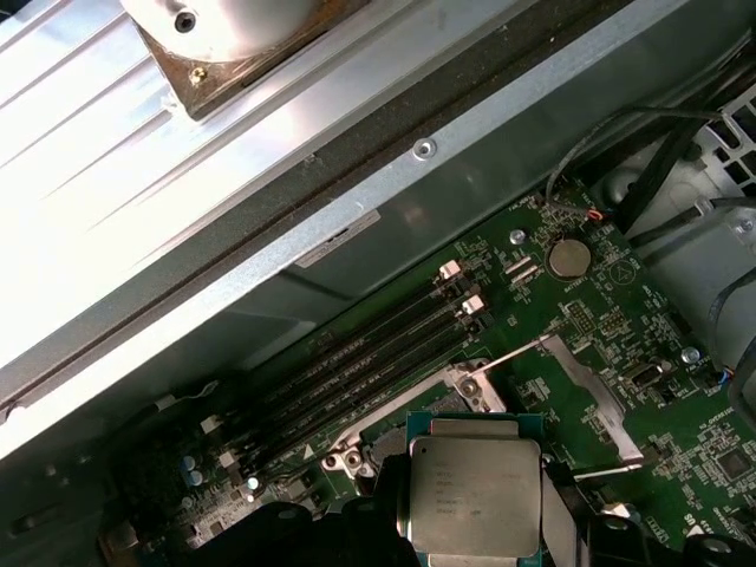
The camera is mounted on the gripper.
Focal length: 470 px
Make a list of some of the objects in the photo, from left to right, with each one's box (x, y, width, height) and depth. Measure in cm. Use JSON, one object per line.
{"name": "round silver metal part", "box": [122, 0, 198, 63], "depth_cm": 27.4}
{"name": "green motherboard", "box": [122, 196, 634, 352], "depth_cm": 23.8}
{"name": "black memory slot", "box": [242, 325, 226, 145], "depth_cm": 24.1}
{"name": "black memory slot", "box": [262, 278, 199, 126], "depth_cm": 24.6}
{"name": "black memory slot", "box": [267, 312, 190, 116], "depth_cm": 24.6}
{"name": "round silver metal part", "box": [345, 451, 18, 17], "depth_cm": 24.0}
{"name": "round silver metal part", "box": [412, 138, 25, 23], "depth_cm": 10.1}
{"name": "round silver metal part", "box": [461, 379, 17, 18], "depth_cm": 23.5}
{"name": "round silver metal part", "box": [509, 229, 18, 17], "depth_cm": 24.0}
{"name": "black cable", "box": [545, 105, 177, 110], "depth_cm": 22.0}
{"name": "round silver metal part", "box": [548, 239, 44, 39], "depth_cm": 23.4}
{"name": "black cable", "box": [628, 197, 128, 51], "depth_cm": 24.4}
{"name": "round silver metal part", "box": [680, 347, 22, 18], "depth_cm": 22.3}
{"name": "black cable", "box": [708, 267, 48, 104], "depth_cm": 21.1}
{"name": "black cable", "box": [728, 337, 28, 94], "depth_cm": 18.8}

